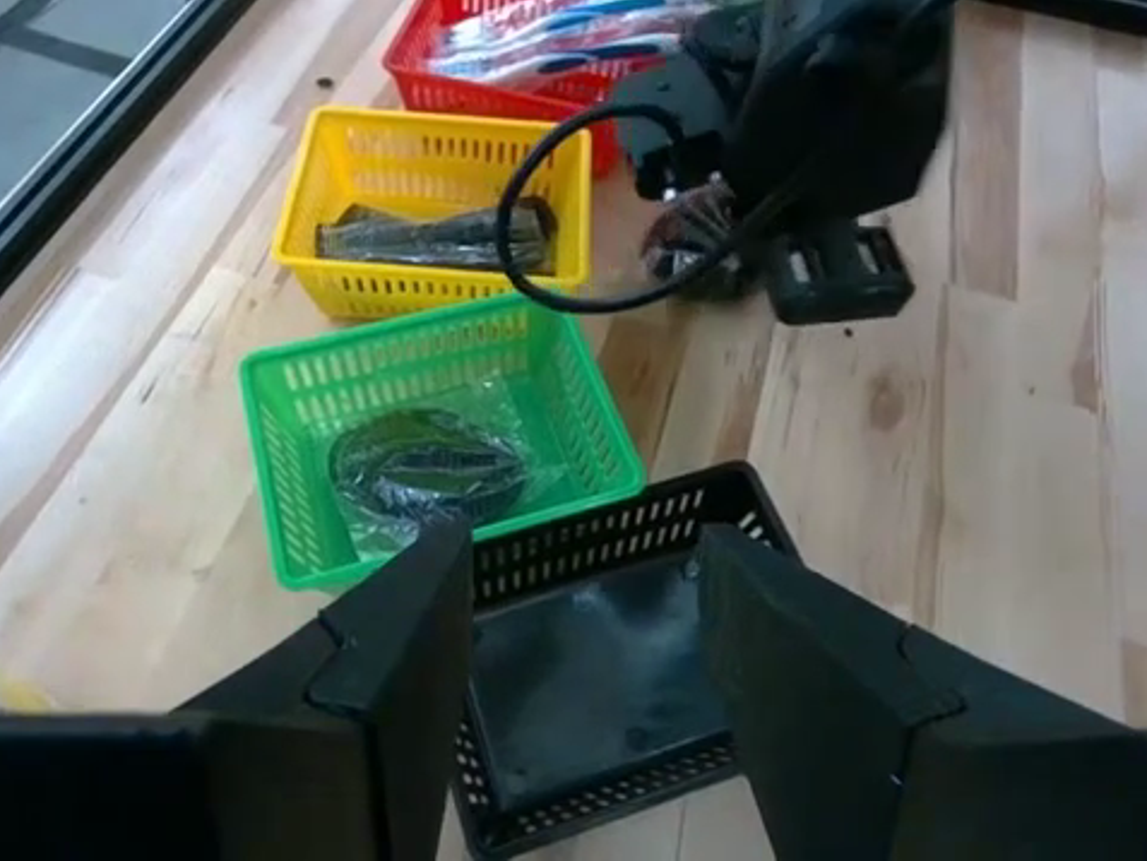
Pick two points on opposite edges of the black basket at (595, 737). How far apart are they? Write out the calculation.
Real size ≈ 11.0 cm
Edges: (572, 518), (665, 798)
Apparent size = √((665 - 572)² + (798 - 518)²) = 295 px
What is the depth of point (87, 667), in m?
0.327
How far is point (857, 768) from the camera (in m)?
0.066
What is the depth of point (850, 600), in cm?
8.0
